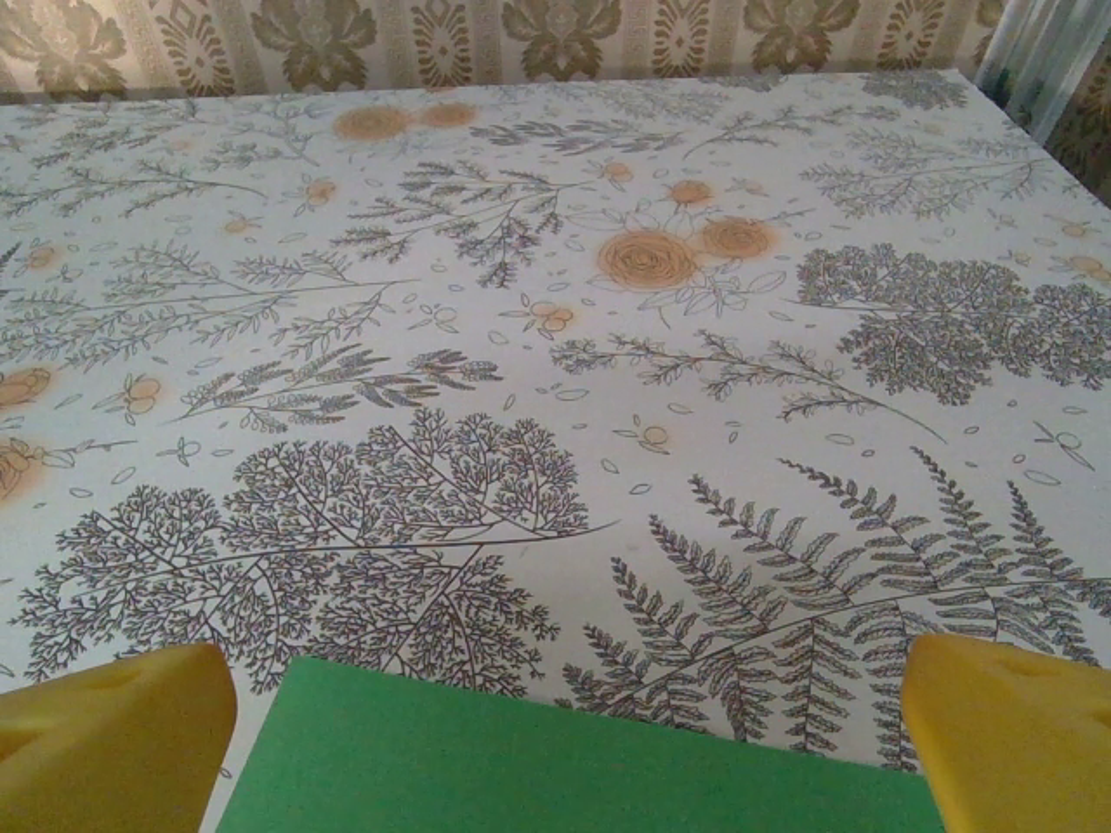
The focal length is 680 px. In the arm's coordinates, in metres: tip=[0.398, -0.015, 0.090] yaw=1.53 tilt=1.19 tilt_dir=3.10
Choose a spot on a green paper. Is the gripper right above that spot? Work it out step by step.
Green paper: pixel (360, 750)
Where the gripper would land: (571, 810)
Gap right in the picture ≈ -0.049 m
Gap up in the picture ≈ 0.013 m
Picture right, in the arm's axes = (cos(yaw), sin(yaw)) = (cos(1.53), sin(1.53)) = (0.041, 0.999)
Picture up, in the arm's axes = (-sin(yaw), cos(yaw)) = (-0.999, 0.041)
Move = gap right × picture right + gap up × picture up = -0.049 × (0.041, 0.999) + 0.013 × (-0.999, 0.041) = (-0.015, -0.048) m
Goal = tip + move = (0.398, -0.015) + (-0.015, -0.048) = (0.383, -0.063) m
Length of the move = √((-0.015)² + (-0.048)²) = 0.050 m
Lined up (within 0.02 m)? 0.050 ≥ 0.02, so no
